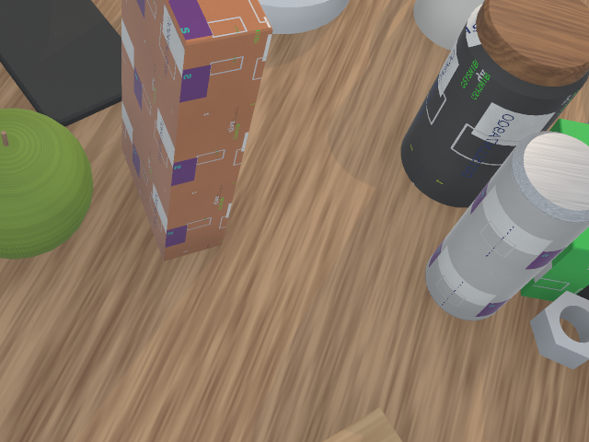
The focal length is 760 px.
the jar seen at column 495, row 93 z-depth - 41.4 centimetres.
the nut seen at column 555, row 337–the jar seen at column 495, row 93 distance - 15.3 centimetres.
depth order the box seen at column 189, row 110 vs the nut seen at column 555, row 337 - farther - The nut.
distant one of the can seen at column 513, row 226, the spot at pixel column 319, row 356 - The spot at pixel column 319, row 356.
